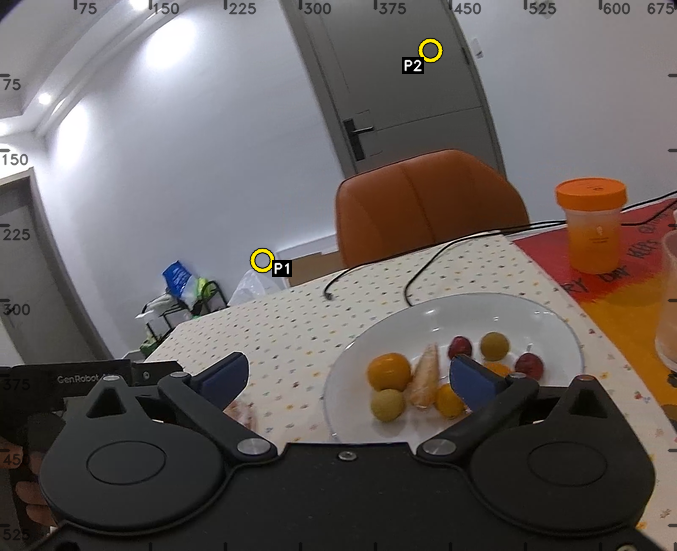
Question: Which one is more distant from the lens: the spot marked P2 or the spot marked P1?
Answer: spot marked P1

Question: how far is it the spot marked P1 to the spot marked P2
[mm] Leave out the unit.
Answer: 1551

